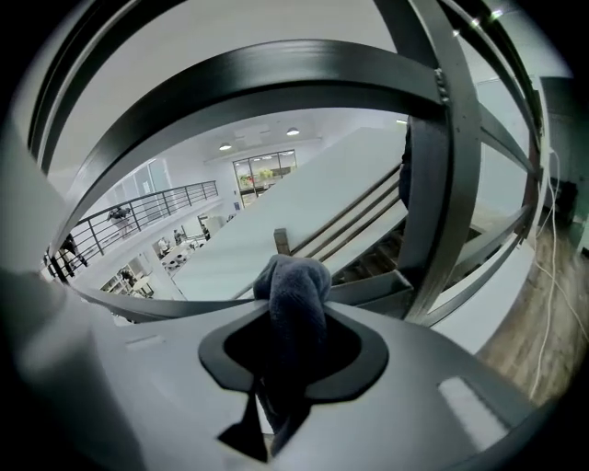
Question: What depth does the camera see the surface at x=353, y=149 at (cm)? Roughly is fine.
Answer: ~134 centimetres

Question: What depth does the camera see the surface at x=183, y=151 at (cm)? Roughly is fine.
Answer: ~421 centimetres

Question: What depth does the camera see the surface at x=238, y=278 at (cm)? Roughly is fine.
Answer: ~190 centimetres

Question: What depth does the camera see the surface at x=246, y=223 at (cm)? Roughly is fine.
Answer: ~161 centimetres

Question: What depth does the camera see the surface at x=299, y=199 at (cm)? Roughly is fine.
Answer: ~152 centimetres

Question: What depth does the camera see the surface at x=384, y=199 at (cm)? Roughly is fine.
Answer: ~151 centimetres

